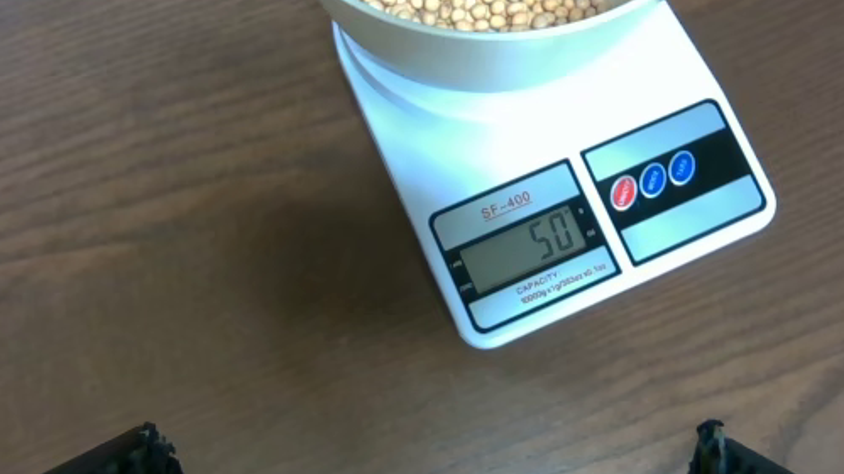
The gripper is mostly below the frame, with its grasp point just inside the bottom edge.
1. Along the approach vector, what's the offset from the TCP to the blue MODE button @ x=680, y=168?
0.165 metres
2. In the end effector's frame, what displacement reaches the scale @ x=579, y=180?
0.063 metres right / 0.004 metres up / 0.161 metres forward
3. sideways and vertical correction to aim the gripper at the blue MODE button @ x=680, y=168?
0.108 metres right / 0.008 metres up
4. Depth to the grey display @ x=545, y=237, please.
0.234 metres
5. left or right to line up w/ the grey display @ x=545, y=237?
Right
